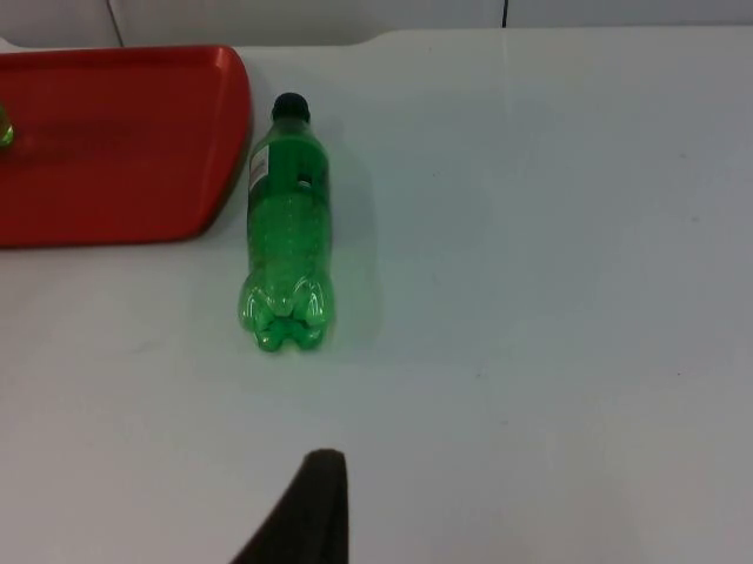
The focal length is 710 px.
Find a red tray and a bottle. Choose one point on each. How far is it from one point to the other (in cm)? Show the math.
Red tray: pixel (124, 153), depth ≈ 61.4 cm
Bottle: pixel (286, 304), depth ≈ 44.8 cm
Offset in the image plane ≈ 20.3 cm
Depth offset = 61.4 − 44.8 = 16.6 cm
Straight-line distance = √(offset in the image plane² + depth offset²) = √(20.3² + 16.6²) = 26.2 cm
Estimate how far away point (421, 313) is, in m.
0.50
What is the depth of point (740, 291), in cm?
49.9
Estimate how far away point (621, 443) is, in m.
0.43
